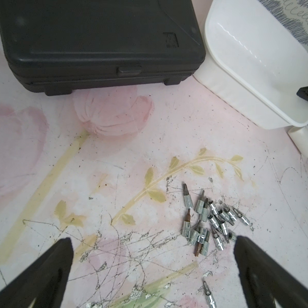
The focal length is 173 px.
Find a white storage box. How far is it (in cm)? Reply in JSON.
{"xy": [230, 79], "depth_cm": 26.5}
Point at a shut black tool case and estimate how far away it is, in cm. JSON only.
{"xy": [97, 40], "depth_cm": 18.0}
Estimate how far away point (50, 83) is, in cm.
18.6
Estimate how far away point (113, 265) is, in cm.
20.9
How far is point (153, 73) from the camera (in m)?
0.227
